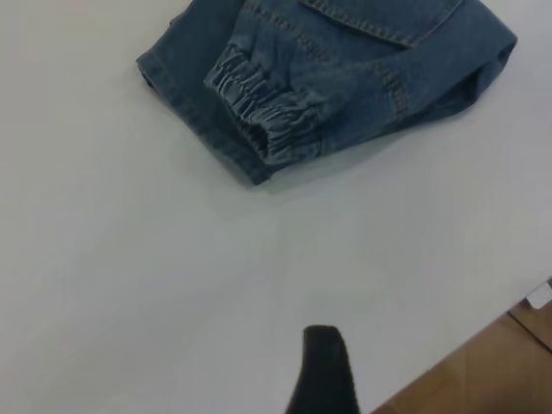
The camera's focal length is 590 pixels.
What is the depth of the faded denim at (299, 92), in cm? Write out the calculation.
Actual span ≈ 29.0 cm
Edges: (158, 92), (482, 92)
Span in pixels = 482 − 158 = 324 px
Distance = focal length × actual span ÷ span in pixels = 590 × 29.0 ÷ 324 = 52.8 cm
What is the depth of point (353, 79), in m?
0.47
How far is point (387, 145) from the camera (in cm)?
53.3
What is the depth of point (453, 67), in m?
0.50
